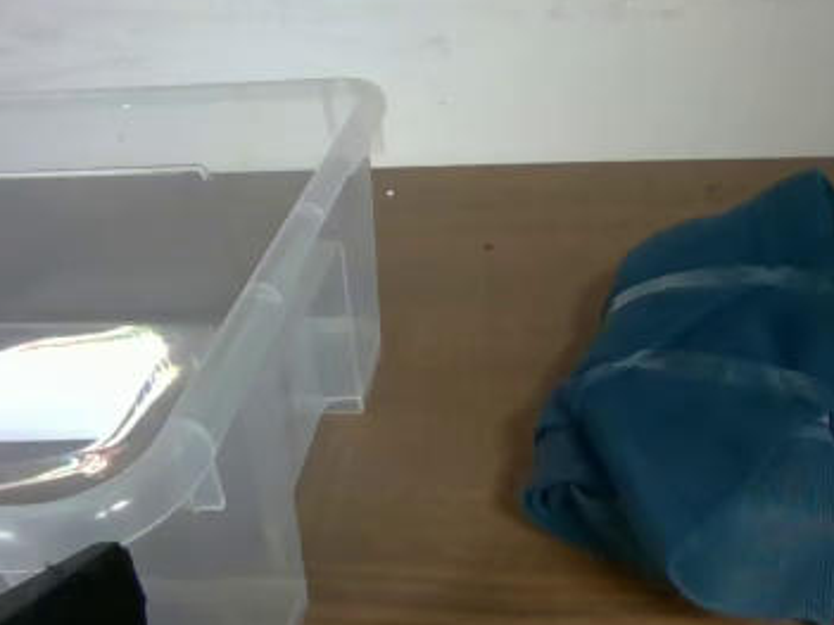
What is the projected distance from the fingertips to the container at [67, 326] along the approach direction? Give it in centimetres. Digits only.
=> 31.9
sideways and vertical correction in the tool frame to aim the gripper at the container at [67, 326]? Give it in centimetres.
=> 25.3 to the left and 12.4 down
